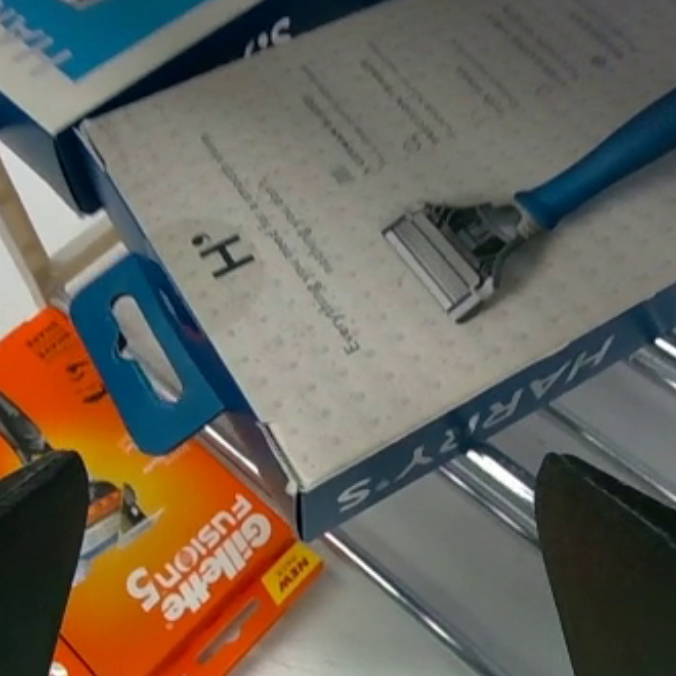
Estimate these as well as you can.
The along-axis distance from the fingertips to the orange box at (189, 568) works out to 3 inches.
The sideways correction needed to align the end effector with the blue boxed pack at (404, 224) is 1 inch to the right.
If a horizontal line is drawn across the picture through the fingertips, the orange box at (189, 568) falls below it.
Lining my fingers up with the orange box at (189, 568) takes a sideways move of 2 inches to the left.
